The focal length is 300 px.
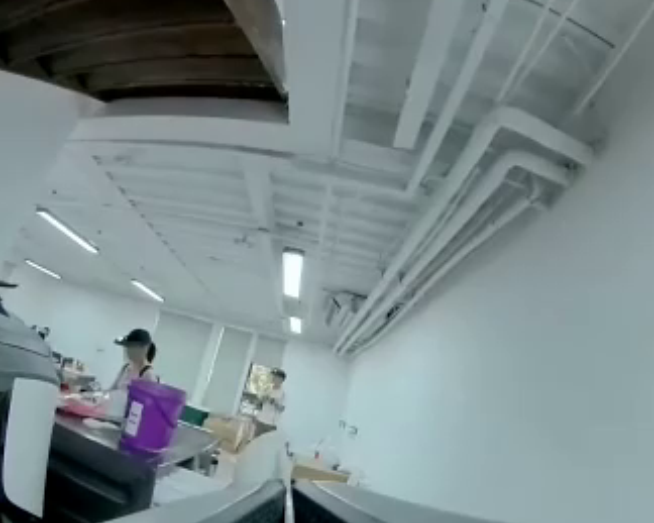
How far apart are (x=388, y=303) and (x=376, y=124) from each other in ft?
6.467

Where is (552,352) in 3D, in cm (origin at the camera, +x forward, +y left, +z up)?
(118.3, -101.2, -35.2)

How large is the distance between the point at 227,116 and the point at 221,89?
19.4 cm

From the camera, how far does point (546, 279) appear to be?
1.378 meters

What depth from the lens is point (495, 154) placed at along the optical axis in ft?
4.680

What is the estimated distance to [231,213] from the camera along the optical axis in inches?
118.65

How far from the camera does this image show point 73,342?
391.0 cm

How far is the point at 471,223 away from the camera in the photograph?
2.026 metres

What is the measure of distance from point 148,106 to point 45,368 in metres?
1.866

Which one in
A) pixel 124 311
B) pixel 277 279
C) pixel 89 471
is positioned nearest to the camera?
pixel 89 471

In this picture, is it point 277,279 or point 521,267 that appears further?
point 277,279

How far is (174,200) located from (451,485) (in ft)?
11.161

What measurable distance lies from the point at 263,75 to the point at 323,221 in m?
1.194

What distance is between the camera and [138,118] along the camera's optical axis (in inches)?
64.22

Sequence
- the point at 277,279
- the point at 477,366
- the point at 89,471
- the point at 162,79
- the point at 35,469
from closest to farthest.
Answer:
1. the point at 35,469
2. the point at 89,471
3. the point at 162,79
4. the point at 477,366
5. the point at 277,279

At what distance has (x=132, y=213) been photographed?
3130 mm

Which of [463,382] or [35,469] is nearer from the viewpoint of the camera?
[35,469]

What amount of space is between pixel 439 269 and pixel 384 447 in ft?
6.204

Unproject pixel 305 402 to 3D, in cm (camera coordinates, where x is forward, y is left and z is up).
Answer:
(457.4, 30.9, -228.9)

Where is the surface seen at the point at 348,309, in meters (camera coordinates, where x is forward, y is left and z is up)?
(4.072, -0.292, -0.643)

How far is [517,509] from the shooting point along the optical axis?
93.8 centimetres

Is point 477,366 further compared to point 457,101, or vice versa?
point 477,366

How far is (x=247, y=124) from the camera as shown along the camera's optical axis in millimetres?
1633
